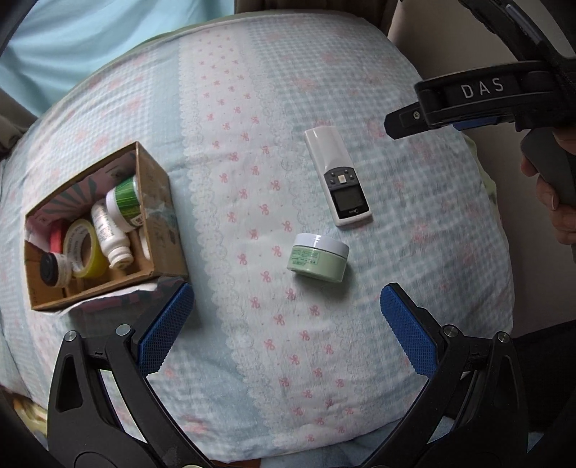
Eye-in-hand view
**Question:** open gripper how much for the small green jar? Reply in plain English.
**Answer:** The real width of the small green jar is roughly 6.5 cm.

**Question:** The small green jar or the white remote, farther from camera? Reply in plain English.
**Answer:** As for the small green jar and the white remote, the farther away is the white remote.

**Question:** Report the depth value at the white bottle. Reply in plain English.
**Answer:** The camera is separated from the white bottle by 24.1 cm.

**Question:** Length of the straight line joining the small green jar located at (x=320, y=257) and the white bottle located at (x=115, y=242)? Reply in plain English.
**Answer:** The estimated distance from the white bottle located at (x=115, y=242) to the small green jar located at (x=320, y=257) is 27.9 cm.

